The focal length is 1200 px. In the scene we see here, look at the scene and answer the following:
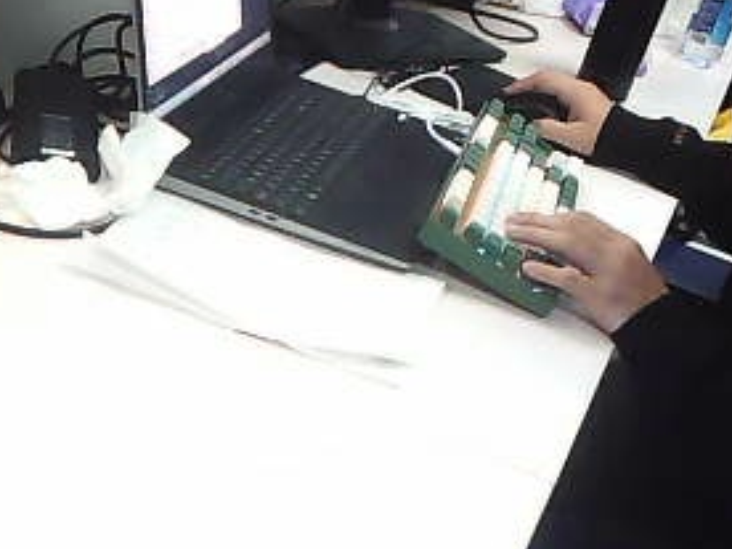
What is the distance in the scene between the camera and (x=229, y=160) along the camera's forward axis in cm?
109.4

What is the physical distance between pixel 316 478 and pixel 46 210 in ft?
1.13

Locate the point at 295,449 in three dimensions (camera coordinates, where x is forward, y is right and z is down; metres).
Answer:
(0.761, -0.045, 0.112)

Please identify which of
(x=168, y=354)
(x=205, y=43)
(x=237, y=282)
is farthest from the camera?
(x=205, y=43)

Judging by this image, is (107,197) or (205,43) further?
(205,43)

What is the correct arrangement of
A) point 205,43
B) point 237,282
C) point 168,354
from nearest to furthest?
point 168,354, point 237,282, point 205,43

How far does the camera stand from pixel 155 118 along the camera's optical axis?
38.23 inches

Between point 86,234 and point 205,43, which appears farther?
point 205,43

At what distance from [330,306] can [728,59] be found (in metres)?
1.32

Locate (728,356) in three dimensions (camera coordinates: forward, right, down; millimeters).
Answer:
(1015, 297, 68)

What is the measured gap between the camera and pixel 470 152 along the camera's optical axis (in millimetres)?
1155

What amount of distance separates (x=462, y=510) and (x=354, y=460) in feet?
0.25

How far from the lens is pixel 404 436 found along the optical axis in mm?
809

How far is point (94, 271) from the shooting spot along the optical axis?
887 millimetres

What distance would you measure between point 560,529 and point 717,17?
48.44 inches

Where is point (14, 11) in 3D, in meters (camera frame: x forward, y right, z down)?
(1.077, -0.317, -0.237)

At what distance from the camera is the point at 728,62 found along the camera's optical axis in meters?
2.02

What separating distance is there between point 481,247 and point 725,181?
1.499 ft

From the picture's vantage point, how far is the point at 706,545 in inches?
42.04

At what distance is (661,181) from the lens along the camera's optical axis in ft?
4.54

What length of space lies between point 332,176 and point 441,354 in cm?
27.3

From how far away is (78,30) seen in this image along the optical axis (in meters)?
1.17
